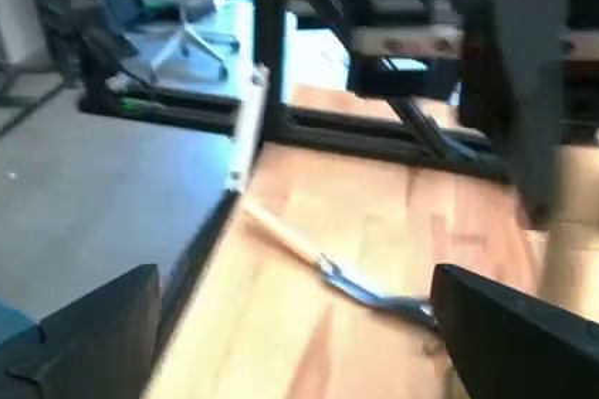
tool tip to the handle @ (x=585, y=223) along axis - 1 inch.
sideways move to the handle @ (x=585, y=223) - Right by 3 inches.
